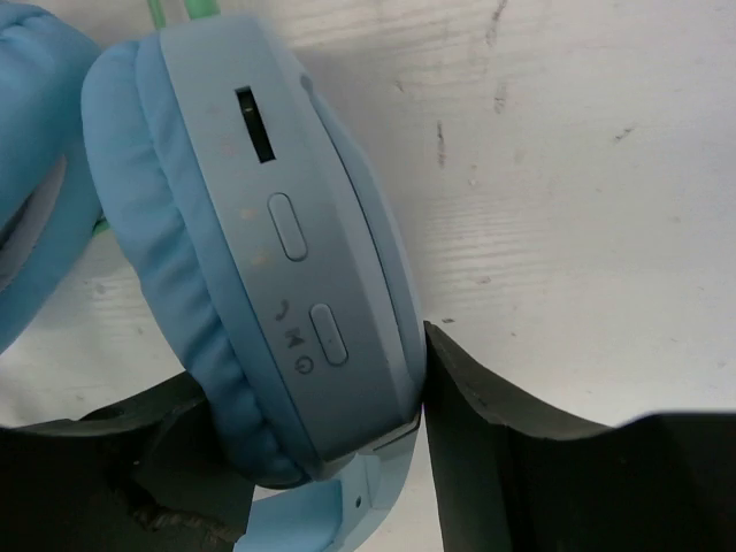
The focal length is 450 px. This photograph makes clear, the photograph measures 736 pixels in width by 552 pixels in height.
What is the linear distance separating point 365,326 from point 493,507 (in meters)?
0.04

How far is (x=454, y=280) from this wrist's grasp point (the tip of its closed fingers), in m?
0.05

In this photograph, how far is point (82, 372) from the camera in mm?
194

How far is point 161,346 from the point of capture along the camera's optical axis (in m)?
0.19

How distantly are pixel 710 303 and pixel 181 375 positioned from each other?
0.20 meters

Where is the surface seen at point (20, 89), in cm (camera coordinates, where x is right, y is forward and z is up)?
(-8.4, 10.8, 4.7)

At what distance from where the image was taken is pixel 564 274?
0.18 metres

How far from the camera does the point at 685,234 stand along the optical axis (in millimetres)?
171

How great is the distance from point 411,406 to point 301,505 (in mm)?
52

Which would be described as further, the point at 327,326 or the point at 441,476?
the point at 441,476

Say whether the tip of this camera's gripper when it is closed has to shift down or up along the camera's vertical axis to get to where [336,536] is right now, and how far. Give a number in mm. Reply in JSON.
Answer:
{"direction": "down", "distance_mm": 58}

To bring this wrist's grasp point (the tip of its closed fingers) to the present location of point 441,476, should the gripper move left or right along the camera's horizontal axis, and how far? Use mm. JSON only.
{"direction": "right", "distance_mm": 26}

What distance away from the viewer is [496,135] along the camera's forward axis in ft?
0.51

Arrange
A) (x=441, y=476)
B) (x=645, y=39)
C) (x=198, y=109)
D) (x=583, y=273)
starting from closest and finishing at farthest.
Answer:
(x=198, y=109) → (x=441, y=476) → (x=645, y=39) → (x=583, y=273)

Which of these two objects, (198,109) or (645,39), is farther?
(645,39)

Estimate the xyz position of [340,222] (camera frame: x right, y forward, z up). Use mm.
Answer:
(-5, 87, 12)

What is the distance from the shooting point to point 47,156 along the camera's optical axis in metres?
0.12

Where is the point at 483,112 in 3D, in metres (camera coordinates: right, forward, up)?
(0.039, 0.153, 0.058)

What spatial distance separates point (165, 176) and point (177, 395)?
0.137ft

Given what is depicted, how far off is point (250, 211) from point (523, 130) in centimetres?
11.2

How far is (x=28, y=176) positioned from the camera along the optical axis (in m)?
0.12

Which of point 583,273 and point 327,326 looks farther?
point 583,273

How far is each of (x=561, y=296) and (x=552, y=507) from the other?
0.459 feet

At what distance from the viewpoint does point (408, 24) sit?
0.469 ft

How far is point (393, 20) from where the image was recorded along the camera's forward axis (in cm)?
14.2

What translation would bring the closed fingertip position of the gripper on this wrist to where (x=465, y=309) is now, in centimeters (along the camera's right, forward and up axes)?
(4.6, 3.3, 0.6)

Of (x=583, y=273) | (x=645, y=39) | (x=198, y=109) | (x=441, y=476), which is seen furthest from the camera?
(x=583, y=273)
